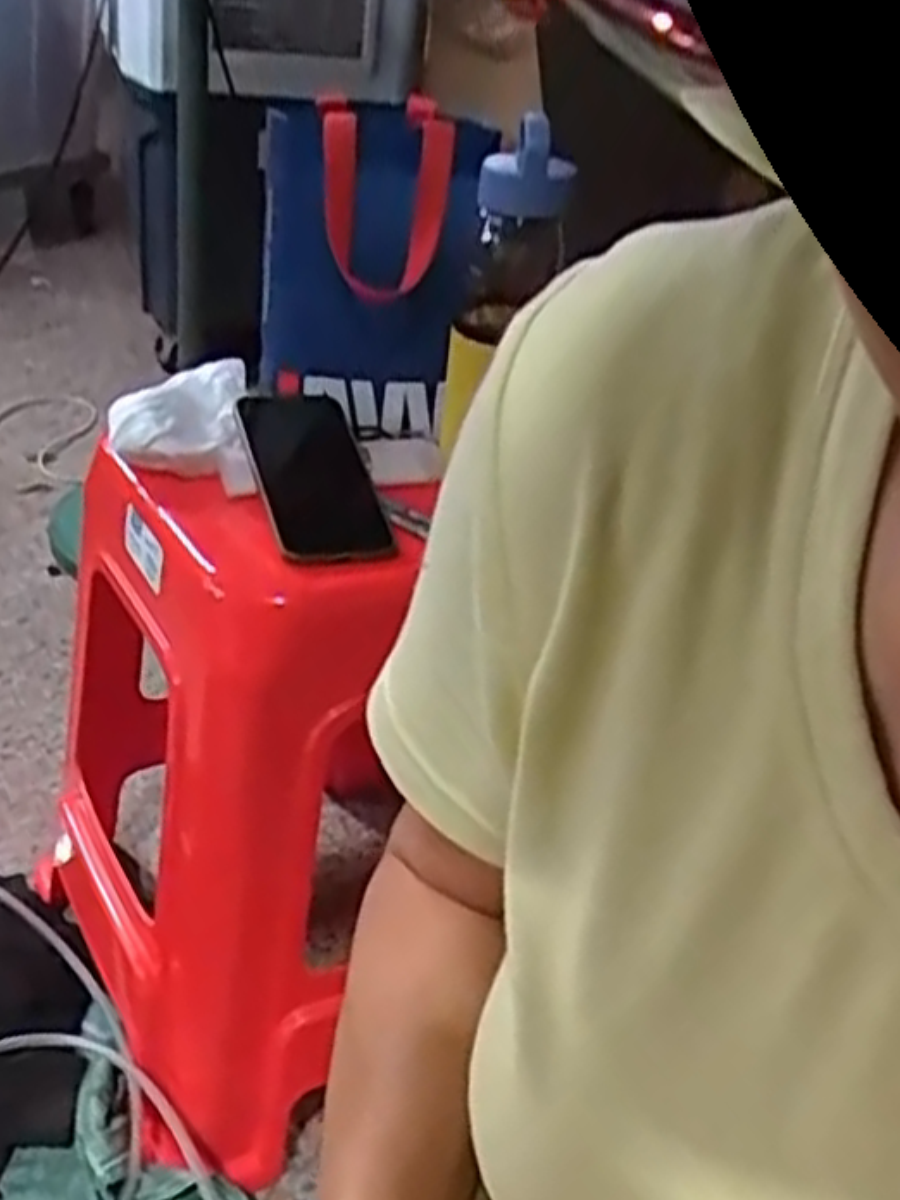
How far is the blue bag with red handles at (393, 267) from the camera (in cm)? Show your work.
Edge pixels: (377, 104), (377, 437)
True size ≈ 23.3 cm
Size in pixels = 437 - 104 = 333 px
Focal length ≈ 1170 px
Distance from the camera = focal length * true size / size in pixels = 1170 * 23.3 / 333 = 81.9 cm
